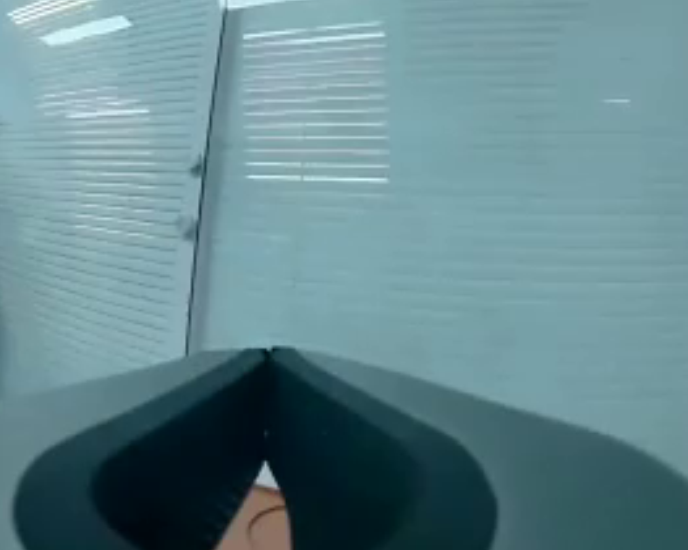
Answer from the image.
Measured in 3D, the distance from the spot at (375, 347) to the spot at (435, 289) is 4 inches.
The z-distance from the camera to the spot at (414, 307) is 22 inches.
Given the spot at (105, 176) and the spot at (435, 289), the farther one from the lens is the spot at (105, 176).
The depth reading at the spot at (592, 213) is 20 inches.
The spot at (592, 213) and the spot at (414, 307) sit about 10 inches from each other.
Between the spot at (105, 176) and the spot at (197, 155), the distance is 8 inches.
